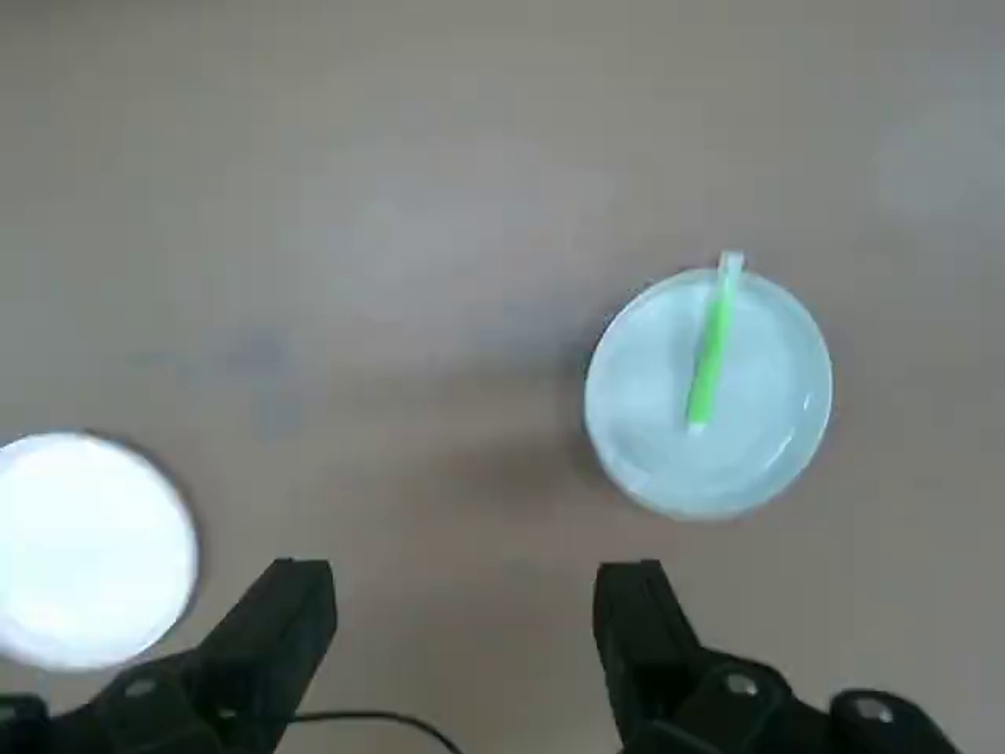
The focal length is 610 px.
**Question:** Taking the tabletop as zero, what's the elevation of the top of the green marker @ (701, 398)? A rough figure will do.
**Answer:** 1 in

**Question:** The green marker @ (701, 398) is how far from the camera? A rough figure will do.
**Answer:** 18 in

